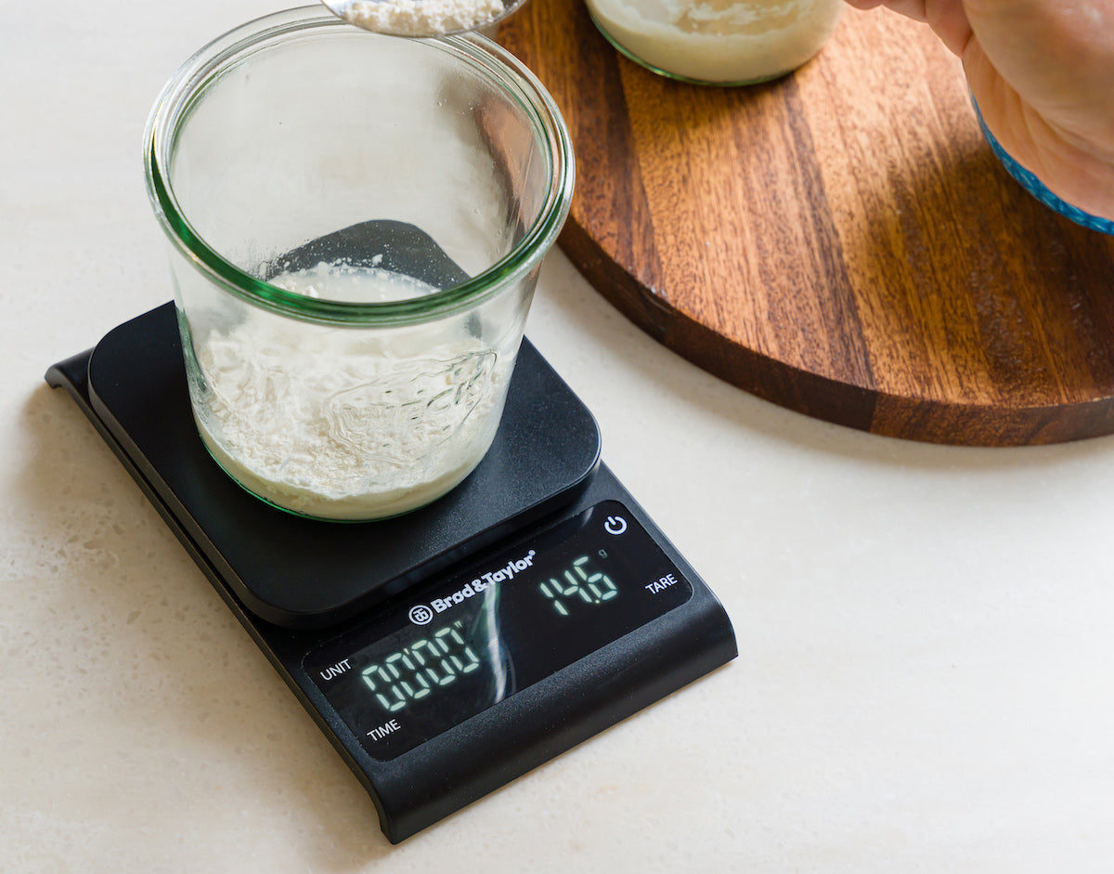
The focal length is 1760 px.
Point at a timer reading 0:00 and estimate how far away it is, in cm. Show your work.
Pixel: (420, 668)
Opposite edges: (371, 691), (468, 645)
Apparent span = sqrt((468 - 371)**2 + (691 - 645)**2) = 107 px
Actual span ~ 2.9 cm
Distance from the camera = focal length * actual span / apparent span = 1760 * 2.9 / 107 = 47.7 cm
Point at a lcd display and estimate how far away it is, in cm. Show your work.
Pixel: (494, 628)
Opposite edges: (333, 705), (661, 551)
Apparent span = sqrt((661 - 333)**2 + (705 - 551)**2) = 362 px
Actual span ~ 9.9 cm
Distance from the camera = focal length * actual span / apparent span = 1760 * 9.9 / 362 = 48.1 cm
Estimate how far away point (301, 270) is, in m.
0.523
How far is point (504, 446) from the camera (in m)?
0.509
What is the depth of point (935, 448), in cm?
55.4
